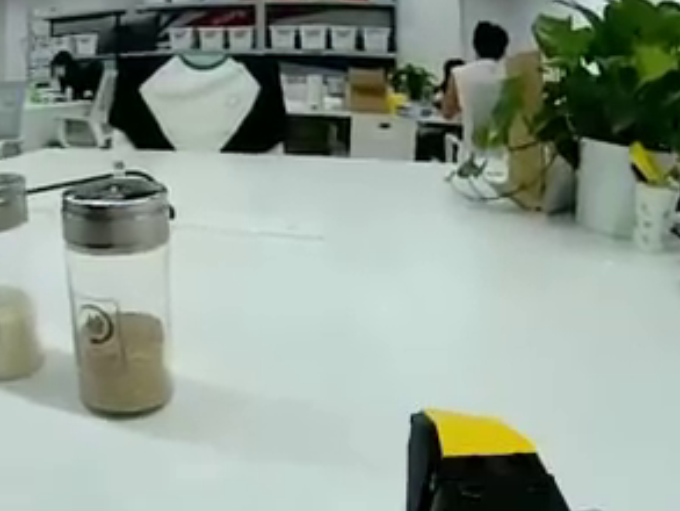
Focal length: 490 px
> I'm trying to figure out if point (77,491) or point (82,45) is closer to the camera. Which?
point (77,491)
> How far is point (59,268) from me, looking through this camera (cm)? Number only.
40.7
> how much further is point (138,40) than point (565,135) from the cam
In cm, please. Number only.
267.3
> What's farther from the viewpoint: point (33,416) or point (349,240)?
point (349,240)
